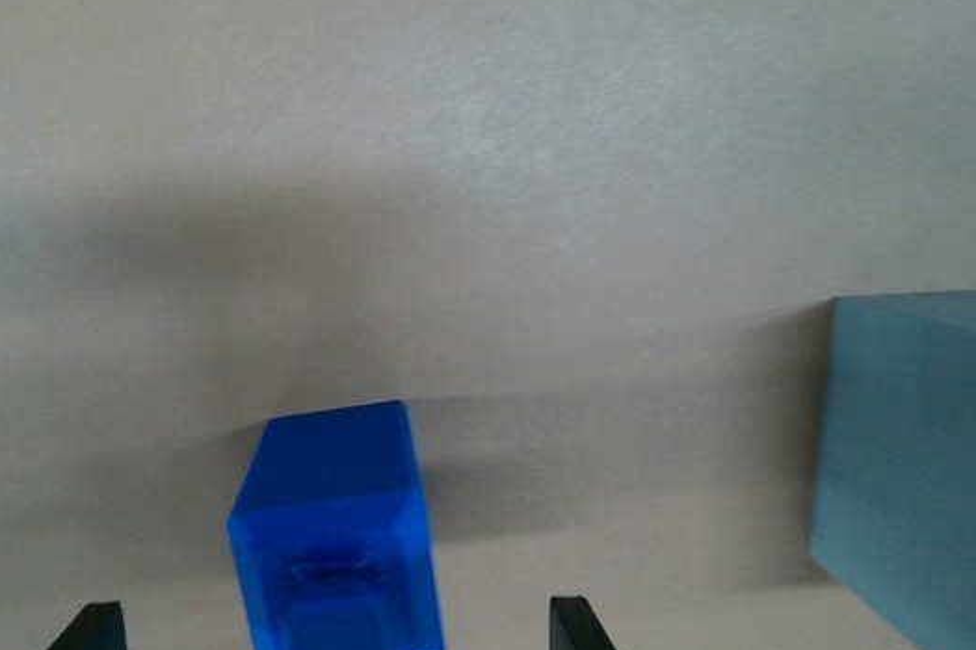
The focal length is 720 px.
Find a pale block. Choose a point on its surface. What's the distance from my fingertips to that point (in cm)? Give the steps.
Where the fingertips would meet: at (344, 594), depth ~ 15.5 cm
Pale block: at (902, 461), depth ~ 19.3 cm
Forward = object depth - fingertip depth = 19.3 - 15.5 = 3.8 cm
Right of the fingertips ~ 15.0 cm
Down from the fingertips ~ -2.2 cm
Distance = sqrt(forward**2 + right**2 + down**2) = sqrt(3.8**2 + 15.0**2 + (-2.2)**2) = 15.6 cm
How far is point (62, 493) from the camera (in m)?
0.232
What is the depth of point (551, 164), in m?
0.212
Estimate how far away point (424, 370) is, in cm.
22.5
